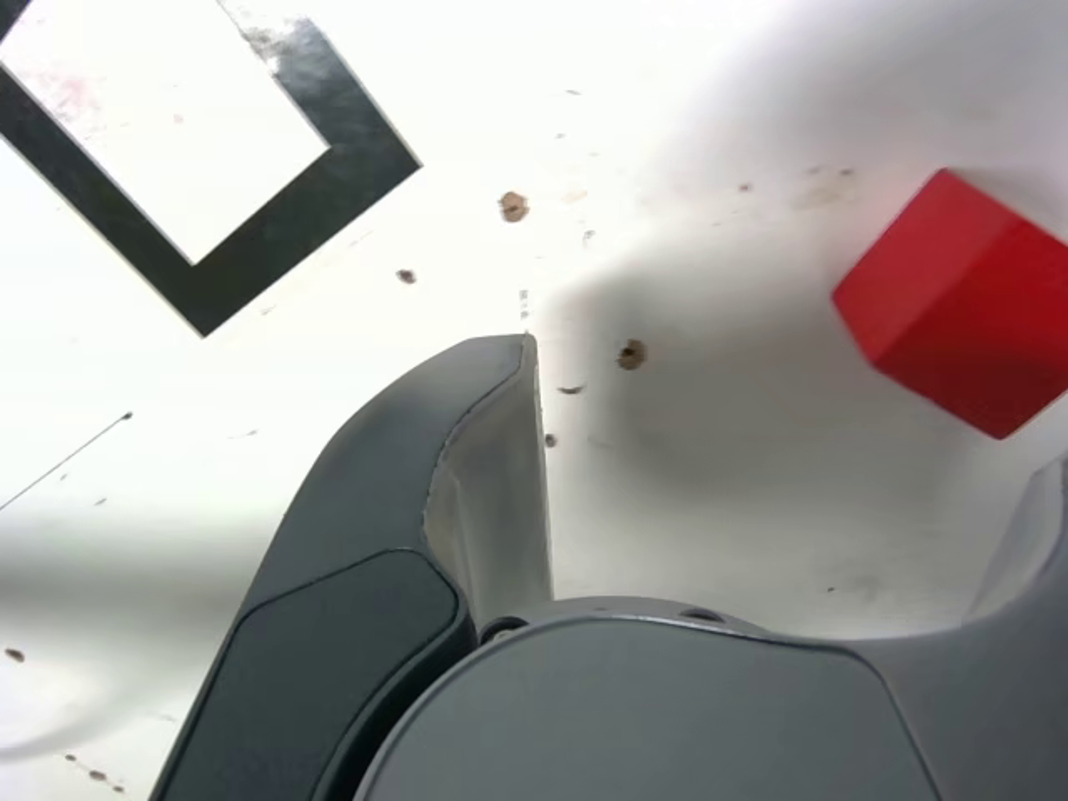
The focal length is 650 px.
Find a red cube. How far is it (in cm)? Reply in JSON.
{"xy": [970, 302], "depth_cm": 13.5}
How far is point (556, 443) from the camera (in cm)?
21.8
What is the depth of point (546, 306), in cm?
19.2
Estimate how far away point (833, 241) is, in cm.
17.1
